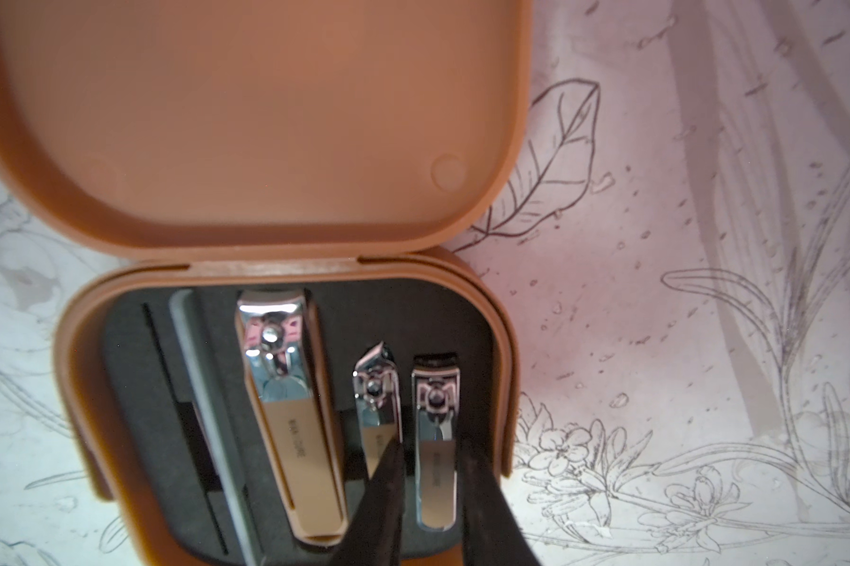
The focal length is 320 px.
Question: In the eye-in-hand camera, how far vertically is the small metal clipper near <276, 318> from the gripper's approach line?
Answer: Up: 4.6 cm.

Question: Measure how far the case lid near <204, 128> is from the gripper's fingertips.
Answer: 9.9 cm.

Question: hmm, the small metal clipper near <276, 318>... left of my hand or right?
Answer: Left.

